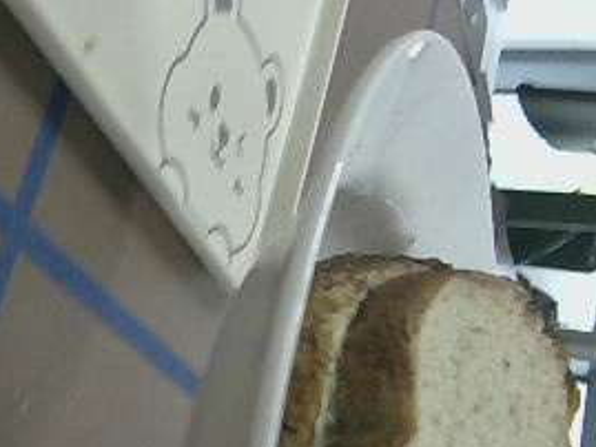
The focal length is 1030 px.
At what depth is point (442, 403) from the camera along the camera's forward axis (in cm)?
18.7

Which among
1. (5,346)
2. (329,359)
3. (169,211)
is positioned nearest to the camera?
(329,359)

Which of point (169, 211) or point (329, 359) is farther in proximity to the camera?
point (169, 211)

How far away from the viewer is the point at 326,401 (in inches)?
6.92

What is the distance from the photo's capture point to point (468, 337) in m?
0.199

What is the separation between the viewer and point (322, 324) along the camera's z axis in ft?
0.591

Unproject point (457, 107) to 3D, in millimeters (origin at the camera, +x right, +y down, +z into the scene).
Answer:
(41, -31, 280)

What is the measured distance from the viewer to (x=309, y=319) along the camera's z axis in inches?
7.09

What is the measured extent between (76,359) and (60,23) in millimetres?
111

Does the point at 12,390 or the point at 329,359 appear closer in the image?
the point at 329,359

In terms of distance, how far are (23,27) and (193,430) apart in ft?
0.500

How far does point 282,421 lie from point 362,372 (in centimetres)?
1.7

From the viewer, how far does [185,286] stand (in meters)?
0.410

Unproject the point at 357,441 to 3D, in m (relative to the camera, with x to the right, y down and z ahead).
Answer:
(0.010, 0.036, 0.174)

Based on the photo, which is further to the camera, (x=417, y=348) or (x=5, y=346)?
(x=5, y=346)

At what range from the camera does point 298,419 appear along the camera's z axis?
172 mm

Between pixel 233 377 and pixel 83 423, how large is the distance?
0.187m

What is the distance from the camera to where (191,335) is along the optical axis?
42.2 cm

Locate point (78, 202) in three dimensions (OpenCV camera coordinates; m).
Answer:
(-0.070, -0.007, 0.326)

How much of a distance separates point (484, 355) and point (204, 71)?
0.225m

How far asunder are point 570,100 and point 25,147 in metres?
0.812

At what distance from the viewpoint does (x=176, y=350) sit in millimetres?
410

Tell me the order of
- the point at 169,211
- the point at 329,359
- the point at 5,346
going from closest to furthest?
the point at 329,359 → the point at 5,346 → the point at 169,211
